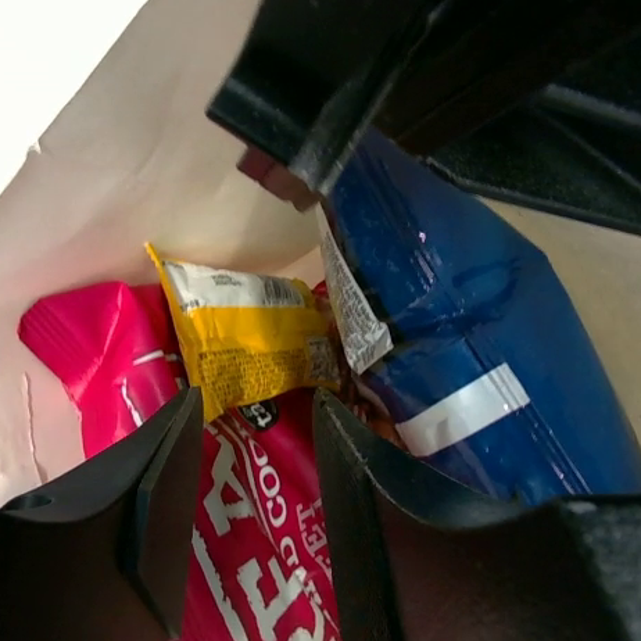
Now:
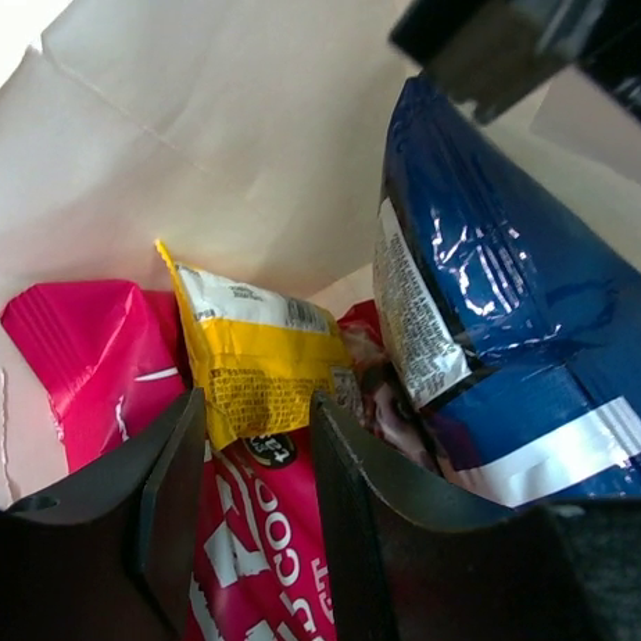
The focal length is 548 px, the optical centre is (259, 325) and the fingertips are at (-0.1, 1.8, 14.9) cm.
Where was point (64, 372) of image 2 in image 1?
[76, 366]
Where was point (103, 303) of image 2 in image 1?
[99, 303]
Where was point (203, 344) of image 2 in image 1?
[190, 333]
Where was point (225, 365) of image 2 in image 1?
[210, 348]
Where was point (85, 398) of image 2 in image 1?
[95, 385]
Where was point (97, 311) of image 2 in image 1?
[95, 311]
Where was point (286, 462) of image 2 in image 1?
[270, 424]
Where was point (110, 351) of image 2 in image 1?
[111, 343]
